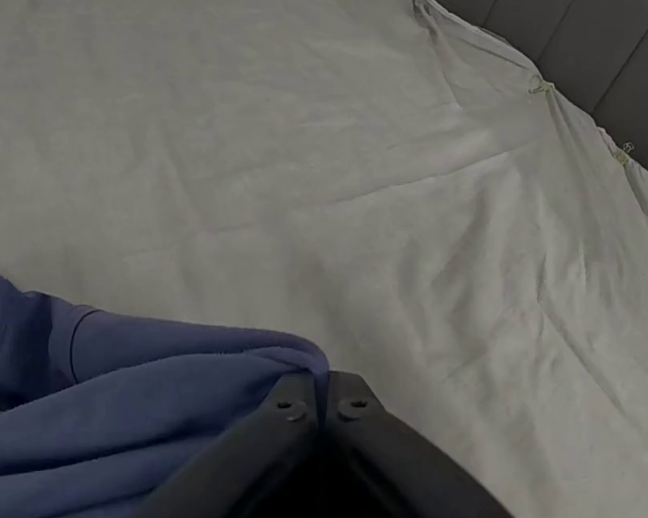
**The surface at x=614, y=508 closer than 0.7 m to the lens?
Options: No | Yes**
Yes

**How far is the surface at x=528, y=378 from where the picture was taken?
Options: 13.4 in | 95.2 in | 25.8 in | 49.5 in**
13.4 in

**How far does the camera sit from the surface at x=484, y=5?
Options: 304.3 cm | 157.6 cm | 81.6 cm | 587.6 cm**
81.6 cm

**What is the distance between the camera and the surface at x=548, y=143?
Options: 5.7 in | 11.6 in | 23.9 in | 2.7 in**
23.9 in

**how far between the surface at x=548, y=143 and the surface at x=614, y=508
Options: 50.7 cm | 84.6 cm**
50.7 cm

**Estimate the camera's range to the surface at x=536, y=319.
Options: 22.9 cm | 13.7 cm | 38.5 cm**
38.5 cm

